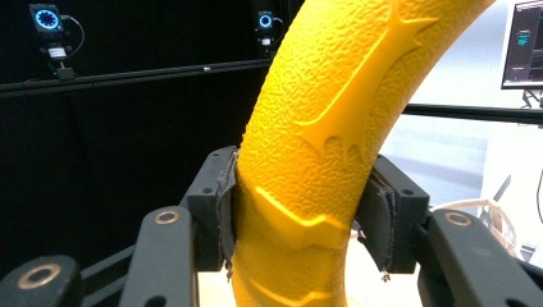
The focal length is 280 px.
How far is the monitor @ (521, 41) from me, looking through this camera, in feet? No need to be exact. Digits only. 4
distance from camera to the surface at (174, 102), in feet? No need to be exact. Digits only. 4
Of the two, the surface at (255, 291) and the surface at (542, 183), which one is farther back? surface at (542, 183)
